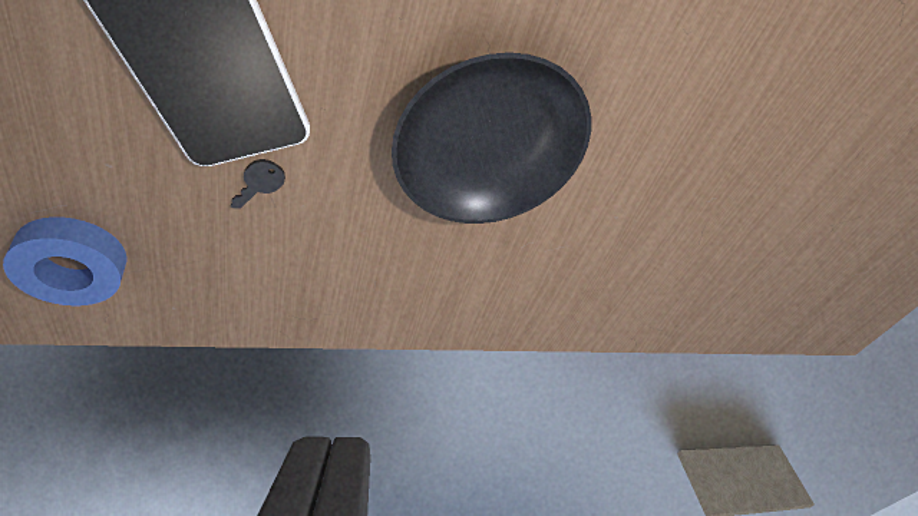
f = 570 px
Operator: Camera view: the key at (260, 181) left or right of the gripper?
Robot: left
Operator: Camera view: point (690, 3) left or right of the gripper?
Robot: right
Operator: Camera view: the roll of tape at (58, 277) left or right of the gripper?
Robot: left
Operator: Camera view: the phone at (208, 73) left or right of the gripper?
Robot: left
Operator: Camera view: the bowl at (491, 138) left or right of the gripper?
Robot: right
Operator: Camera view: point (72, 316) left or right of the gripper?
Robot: left
